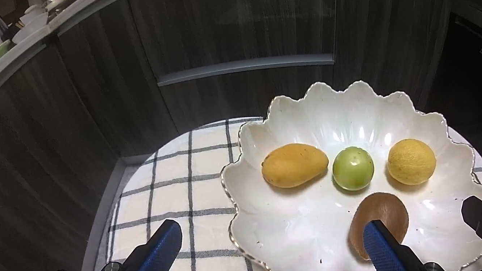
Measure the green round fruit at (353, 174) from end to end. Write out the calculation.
Real size ≈ 5.0 cm
Endpoints: (353, 146), (353, 191)
Size in the image = 191 − 146 = 45 px
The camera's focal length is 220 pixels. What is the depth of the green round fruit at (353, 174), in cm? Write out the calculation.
Distance from the camera = focal length × real size / size in the image = 220 × 5.0 / 45 = 24.4 cm
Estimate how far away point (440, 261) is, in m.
0.158
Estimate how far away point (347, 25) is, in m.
0.553
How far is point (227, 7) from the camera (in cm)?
50.6
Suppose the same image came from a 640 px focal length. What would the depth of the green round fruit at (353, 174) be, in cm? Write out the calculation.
Distance from the camera = focal length × real size / size in the image = 640 × 5.0 / 45 = 71.1 cm
